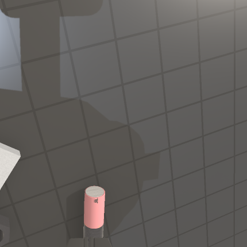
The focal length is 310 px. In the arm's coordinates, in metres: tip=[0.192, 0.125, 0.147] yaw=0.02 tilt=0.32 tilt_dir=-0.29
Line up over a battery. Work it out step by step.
Battery: pixel (93, 212)
Spot straight below the gripper: (55, 164)
Error right in the picture ≈ 0.022 m
Error up in the picture ≈ -0.033 m
Picture right, in the arm's axes = (cos(yaw), sin(yaw)) = (cos(0.02), sin(0.02)) = (1.000, 0.020)
Picture up, in the arm's axes = (-sin(yaw), cos(yaw)) = (-0.020, 1.000)
Move = error right × picture right + error up × picture up = 0.022 × (1.000, 0.020) + (-0.033) × (-0.020, 1.000) = (0.023, -0.033) m
New position = tip + move = (0.192, 0.125) + (0.023, -0.033) = (0.215, 0.092) m
Length of the move = √(0.023² + (-0.033)²) = 0.040 m
Lined up already (within 0.02 m)? 0.040 ≥ 0.02, so no
